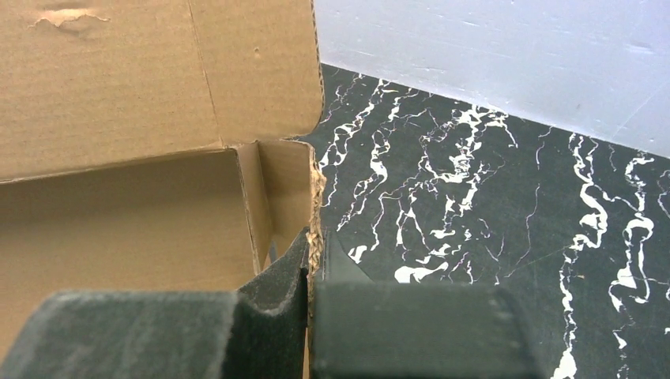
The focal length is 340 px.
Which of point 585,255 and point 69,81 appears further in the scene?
point 585,255

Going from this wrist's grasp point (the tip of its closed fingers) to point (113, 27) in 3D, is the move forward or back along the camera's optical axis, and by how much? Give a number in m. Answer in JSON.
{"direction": "back", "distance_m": 0.044}

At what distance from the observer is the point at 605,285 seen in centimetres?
29.0

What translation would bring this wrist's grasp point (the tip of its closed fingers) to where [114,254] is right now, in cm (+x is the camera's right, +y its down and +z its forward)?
(-9.9, 1.2, 1.5)

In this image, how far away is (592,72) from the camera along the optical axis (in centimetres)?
37.9

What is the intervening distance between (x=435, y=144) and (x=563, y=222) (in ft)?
0.515

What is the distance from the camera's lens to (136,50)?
4.24 inches

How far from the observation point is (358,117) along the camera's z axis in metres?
0.449

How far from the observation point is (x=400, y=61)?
0.487 meters

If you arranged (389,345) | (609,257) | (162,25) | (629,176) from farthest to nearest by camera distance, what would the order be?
1. (629,176)
2. (609,257)
3. (162,25)
4. (389,345)

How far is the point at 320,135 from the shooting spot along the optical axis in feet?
1.396

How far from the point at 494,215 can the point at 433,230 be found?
67 mm

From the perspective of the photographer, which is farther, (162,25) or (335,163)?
(335,163)

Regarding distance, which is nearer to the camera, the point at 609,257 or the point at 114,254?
the point at 114,254

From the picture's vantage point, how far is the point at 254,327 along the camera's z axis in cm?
4.0

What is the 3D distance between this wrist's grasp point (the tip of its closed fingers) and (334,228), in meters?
0.184

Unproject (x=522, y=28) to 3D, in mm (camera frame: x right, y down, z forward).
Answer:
(213, -188, 386)

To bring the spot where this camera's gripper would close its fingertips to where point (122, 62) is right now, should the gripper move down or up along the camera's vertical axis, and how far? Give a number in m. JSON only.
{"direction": "up", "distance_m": 0.060}

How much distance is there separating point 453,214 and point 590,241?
5.00 inches

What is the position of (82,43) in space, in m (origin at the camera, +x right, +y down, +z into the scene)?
(-0.080, -0.047, 0.106)

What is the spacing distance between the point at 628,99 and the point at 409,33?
0.264m

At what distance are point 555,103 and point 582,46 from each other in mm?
69

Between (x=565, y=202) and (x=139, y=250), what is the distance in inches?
15.01

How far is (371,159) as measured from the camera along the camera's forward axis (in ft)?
1.299

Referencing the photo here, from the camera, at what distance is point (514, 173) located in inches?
14.92

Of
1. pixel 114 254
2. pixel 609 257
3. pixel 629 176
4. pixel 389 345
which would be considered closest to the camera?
pixel 389 345

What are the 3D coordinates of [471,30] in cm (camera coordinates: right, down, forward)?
(16.5, -19.8, 41.5)
